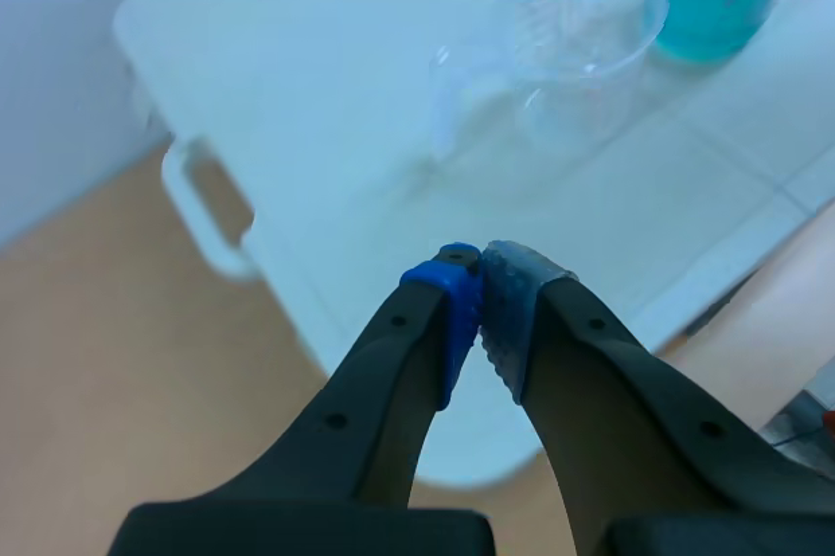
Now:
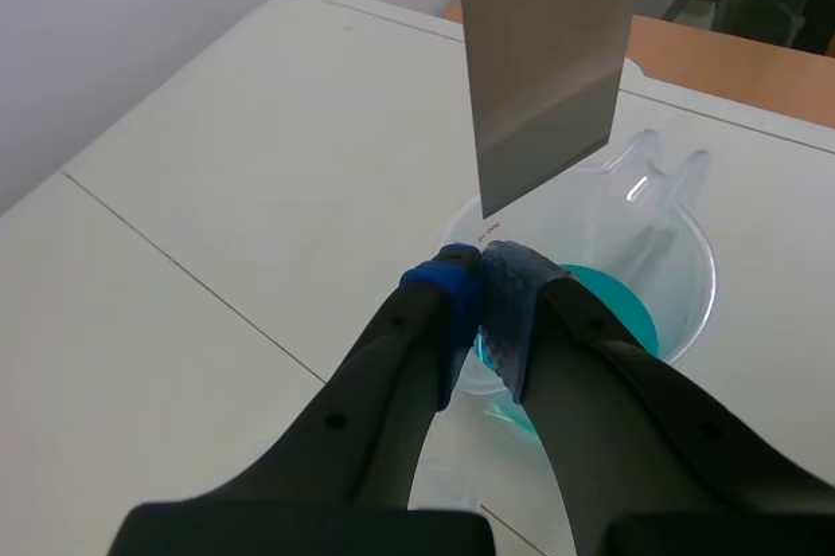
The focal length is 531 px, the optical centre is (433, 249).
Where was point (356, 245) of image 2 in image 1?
out of view
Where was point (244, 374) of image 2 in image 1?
[458, 4]
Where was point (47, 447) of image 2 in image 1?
[317, 27]
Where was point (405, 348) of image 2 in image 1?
on the gripper
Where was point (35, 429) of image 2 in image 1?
[308, 16]
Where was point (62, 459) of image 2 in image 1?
[328, 33]
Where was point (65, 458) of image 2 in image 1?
[330, 33]
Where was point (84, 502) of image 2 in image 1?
[345, 55]
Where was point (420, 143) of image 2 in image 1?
out of view
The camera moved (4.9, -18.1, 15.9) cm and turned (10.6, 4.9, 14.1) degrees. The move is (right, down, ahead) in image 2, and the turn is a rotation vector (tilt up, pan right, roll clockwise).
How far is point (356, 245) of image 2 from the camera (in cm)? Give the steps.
Same point in image 1: out of view, so can't triangulate
Depth by eye ≈ 32.3 cm
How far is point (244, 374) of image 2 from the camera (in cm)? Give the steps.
Same point in image 1: (458, 4)
Lens distortion: small
Without the rotation = (458, 4) rotated by (-10.6, -4.9, -14.1) degrees = (367, 120)
Disparity in y = 120 − 374 = -254 px
Pixels from centre = 120 − 249 = -129 px
Depth = (focal length × move down − pixels from centre × move ahead) ÷ disparity = (531 × (-18.1) − (-129) × 15.9) ÷ (-254) = (-9611.1 − (-2051.1)) ÷ (-254) = -7560 ÷ (-254) = 29.8 cm
